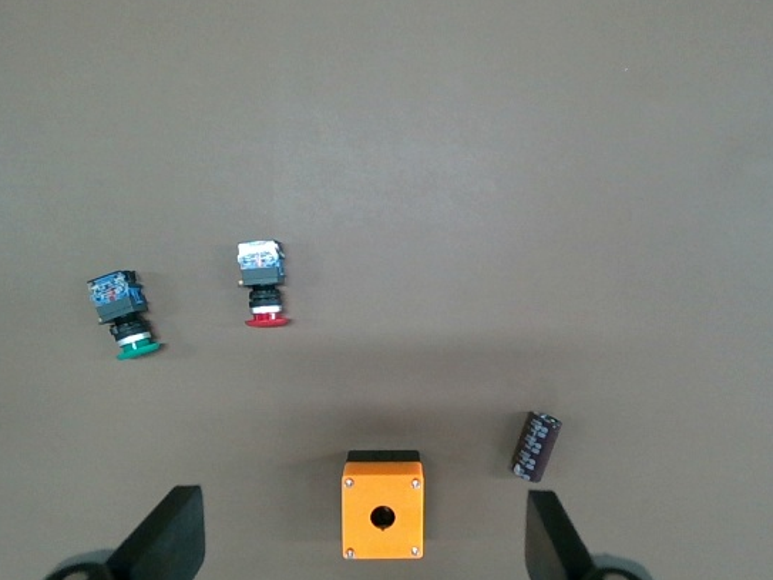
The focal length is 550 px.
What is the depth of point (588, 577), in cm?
10.8
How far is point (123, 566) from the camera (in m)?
0.114
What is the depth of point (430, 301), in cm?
53.1
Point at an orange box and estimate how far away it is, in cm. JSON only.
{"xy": [382, 485], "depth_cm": 48.8}
